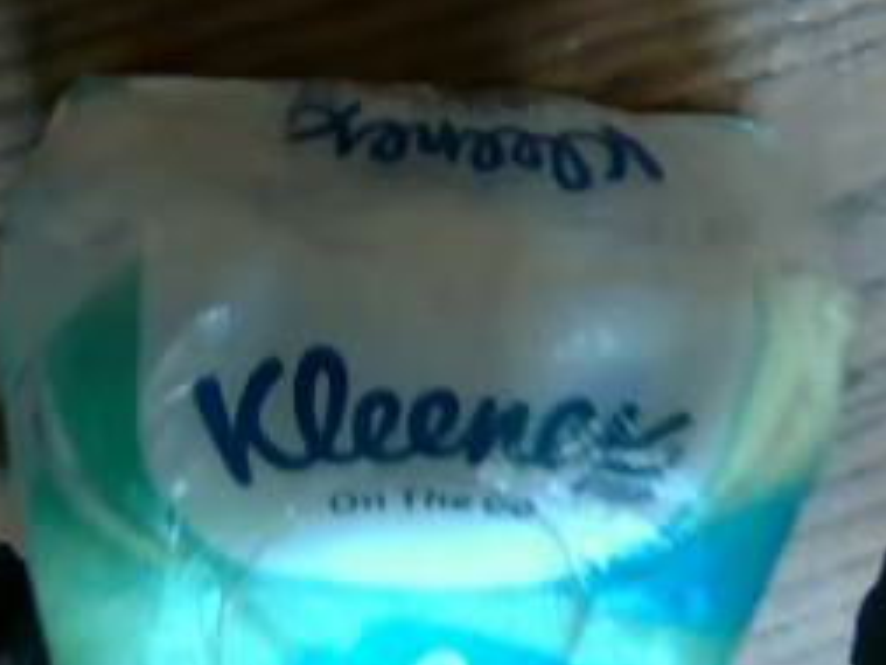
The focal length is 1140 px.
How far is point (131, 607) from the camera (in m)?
0.076
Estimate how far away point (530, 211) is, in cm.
7.3
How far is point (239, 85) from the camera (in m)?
0.080
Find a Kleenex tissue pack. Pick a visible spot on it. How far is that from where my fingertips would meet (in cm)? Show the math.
Where the fingertips would meet: pixel (410, 607), depth: about 9.5 cm
Kleenex tissue pack: pixel (421, 330), depth: about 7.0 cm
Forward = object depth - fingertip depth = 7.0 - 9.5 = -2.5 cm
Right of the fingertips: about 0.1 cm
Down from the fingertips: about -2.6 cm
Total distance = sqrt(forward^2 + right^2 + down^2) = sqrt((-2.5)^2 + 0.1^2 + (-2.6)^2) = 3.6 cm
